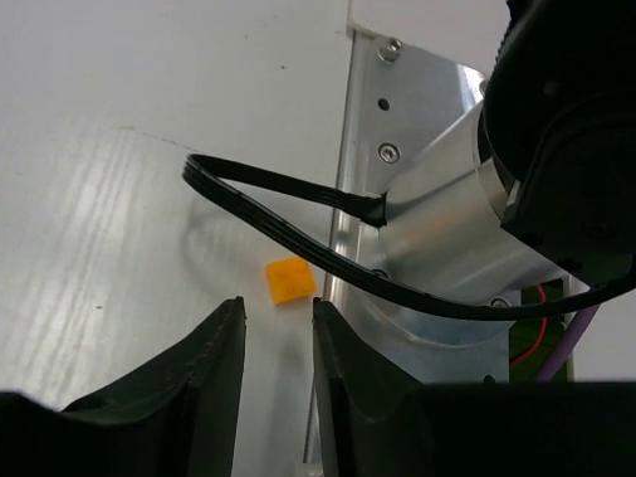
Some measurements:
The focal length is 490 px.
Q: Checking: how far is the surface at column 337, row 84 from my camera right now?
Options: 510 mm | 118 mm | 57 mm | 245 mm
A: 245 mm
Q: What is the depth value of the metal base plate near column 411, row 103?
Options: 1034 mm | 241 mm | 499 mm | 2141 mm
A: 241 mm
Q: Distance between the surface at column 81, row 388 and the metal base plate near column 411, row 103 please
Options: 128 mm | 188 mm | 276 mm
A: 188 mm
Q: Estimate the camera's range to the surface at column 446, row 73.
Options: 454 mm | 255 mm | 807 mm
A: 255 mm
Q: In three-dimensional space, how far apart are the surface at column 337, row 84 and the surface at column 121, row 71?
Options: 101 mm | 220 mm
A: 101 mm
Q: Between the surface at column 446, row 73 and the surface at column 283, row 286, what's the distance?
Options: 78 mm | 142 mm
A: 142 mm
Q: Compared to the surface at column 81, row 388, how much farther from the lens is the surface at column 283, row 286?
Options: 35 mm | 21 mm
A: 35 mm
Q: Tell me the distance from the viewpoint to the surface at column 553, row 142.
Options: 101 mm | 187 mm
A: 101 mm
